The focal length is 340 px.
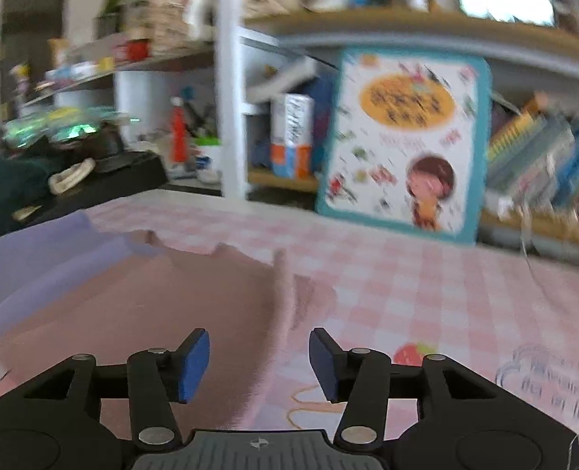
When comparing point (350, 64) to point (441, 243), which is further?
point (350, 64)

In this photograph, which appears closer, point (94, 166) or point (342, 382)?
point (342, 382)

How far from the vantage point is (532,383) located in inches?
7.53

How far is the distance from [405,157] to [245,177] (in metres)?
0.292

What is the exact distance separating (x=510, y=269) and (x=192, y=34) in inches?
25.36

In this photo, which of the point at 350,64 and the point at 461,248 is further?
the point at 350,64

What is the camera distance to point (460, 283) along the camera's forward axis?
33.8cm

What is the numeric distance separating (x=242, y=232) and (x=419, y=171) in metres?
0.266

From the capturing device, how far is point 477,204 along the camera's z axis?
16.86 inches

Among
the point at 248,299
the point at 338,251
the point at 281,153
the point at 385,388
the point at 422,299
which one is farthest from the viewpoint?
the point at 281,153

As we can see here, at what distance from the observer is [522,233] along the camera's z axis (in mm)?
416

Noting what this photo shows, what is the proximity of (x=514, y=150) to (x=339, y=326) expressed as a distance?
0.419m

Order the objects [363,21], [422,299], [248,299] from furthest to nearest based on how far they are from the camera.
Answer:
[363,21] → [422,299] → [248,299]

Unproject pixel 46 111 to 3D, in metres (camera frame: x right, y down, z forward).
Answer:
(-0.603, -0.326, 0.670)

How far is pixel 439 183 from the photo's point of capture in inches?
17.77

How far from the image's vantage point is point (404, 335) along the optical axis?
0.257m

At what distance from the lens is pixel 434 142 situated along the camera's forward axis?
0.453 meters

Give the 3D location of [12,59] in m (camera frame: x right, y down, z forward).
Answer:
(-1.760, -1.205, 1.477)

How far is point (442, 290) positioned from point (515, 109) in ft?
1.079

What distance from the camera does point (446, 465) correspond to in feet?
0.145

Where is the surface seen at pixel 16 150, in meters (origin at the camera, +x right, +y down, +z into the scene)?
(-0.595, -0.199, 0.568)

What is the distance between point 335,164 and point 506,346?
1.202 ft

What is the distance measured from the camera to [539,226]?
0.405 metres
